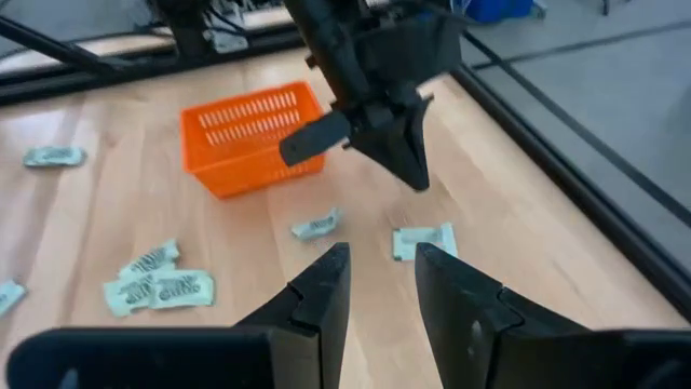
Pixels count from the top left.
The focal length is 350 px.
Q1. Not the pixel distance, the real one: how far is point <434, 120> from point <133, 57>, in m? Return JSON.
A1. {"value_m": 0.489}

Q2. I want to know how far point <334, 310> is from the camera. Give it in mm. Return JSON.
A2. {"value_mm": 71}

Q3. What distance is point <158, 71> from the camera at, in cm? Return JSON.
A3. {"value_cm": 55.3}

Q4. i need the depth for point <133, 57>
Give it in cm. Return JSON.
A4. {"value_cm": 56.2}

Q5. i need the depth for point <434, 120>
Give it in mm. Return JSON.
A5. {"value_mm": 457}

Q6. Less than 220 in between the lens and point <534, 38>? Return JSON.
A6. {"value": true}

